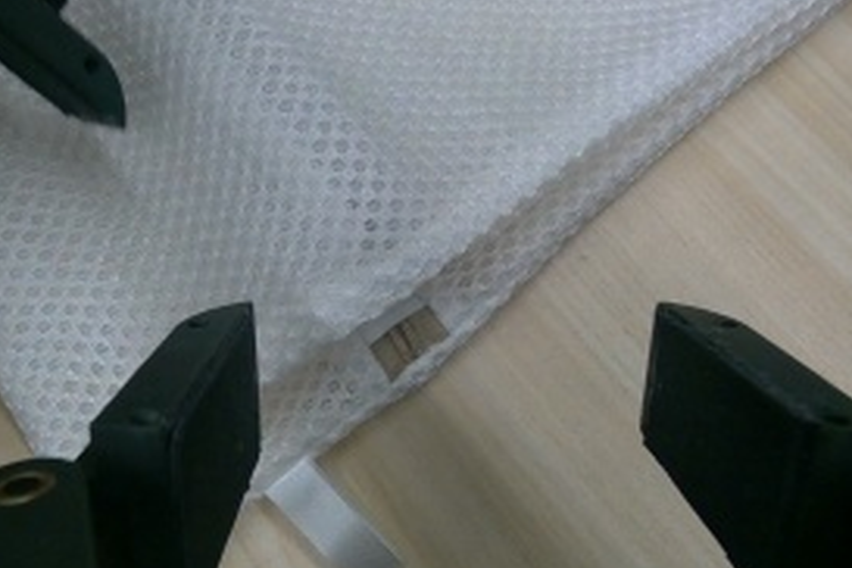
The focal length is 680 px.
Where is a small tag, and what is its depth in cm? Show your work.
Position in the image: (338, 528)
Opposite edges: (315, 549), (354, 513)
Apparent size = √((354 − 315)² + (549 − 513)²) = 53 px
Physical size ≈ 1.1 cm
Depth = focal length × physical size ÷ apparent size = 680 × 1.1 ÷ 53 = 14.1 cm
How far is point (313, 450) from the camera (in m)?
0.139
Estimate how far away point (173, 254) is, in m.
0.146
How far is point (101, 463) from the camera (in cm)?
6.7
